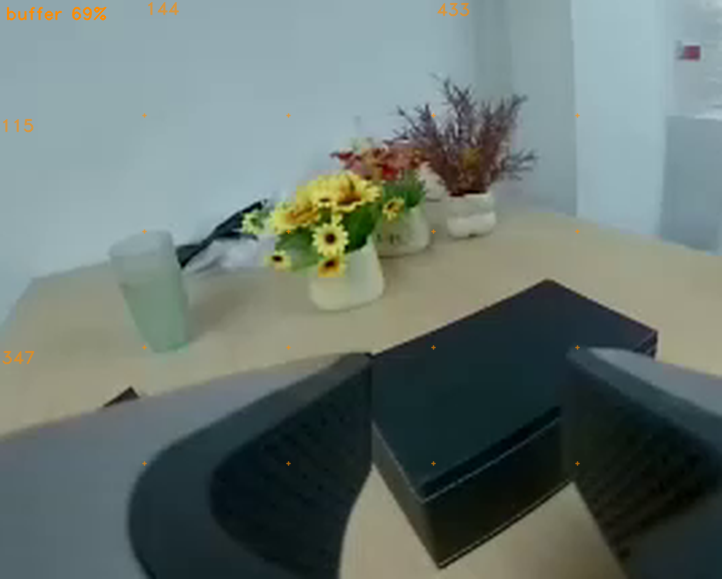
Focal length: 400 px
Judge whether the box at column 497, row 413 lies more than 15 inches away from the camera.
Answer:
No
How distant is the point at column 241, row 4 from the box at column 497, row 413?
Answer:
About 36.8 inches
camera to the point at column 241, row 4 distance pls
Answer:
About 30.2 inches
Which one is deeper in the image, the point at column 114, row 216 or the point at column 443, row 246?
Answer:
The point at column 114, row 216
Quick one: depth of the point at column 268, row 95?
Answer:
About 34.3 inches
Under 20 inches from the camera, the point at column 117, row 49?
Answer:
No
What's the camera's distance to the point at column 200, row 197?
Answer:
About 35.8 inches
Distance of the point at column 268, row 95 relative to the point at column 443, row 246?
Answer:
About 21.2 inches
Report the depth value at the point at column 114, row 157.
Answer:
About 31.7 inches
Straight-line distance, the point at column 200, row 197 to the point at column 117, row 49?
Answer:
About 14.2 inches
